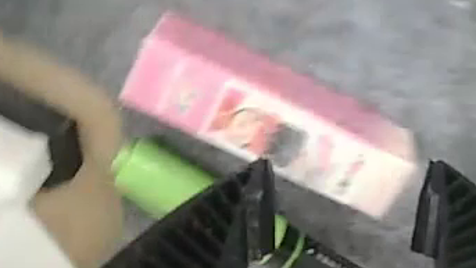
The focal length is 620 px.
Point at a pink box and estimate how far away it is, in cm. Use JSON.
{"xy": [272, 117], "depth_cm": 12.5}
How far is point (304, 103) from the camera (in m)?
0.127
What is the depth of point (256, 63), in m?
0.131
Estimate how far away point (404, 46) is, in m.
0.133
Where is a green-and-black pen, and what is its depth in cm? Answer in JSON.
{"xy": [170, 172], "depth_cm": 14.6}
